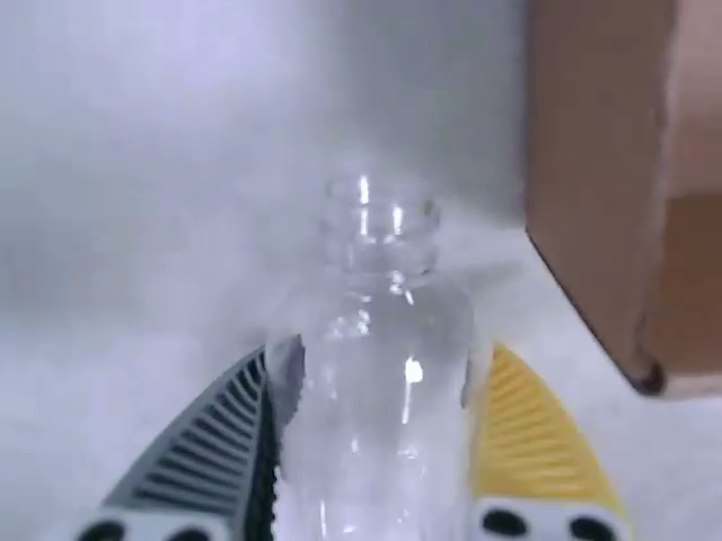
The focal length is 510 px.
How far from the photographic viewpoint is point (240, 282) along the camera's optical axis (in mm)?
118

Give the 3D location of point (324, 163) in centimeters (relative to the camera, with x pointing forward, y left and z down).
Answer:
(10.7, 0.8, -2.3)

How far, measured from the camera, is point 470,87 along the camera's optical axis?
102mm

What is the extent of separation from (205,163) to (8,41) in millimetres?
41

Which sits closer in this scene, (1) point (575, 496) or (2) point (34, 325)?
(1) point (575, 496)

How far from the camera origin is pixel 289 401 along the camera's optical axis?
0.095 metres

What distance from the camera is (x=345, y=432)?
0.088m

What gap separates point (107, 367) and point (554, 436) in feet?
0.342

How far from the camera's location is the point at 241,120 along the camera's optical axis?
10.2cm

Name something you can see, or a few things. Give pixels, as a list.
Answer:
- bare bottle (382,241)

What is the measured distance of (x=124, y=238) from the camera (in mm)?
112

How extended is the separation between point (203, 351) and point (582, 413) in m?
0.106

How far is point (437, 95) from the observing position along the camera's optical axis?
0.102 m

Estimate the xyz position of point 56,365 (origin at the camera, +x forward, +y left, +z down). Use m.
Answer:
(0.126, 0.075, 0.023)

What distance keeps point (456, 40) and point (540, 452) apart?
0.252 ft

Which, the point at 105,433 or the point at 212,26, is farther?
the point at 105,433

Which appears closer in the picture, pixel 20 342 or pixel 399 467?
pixel 399 467

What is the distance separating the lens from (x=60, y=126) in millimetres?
101
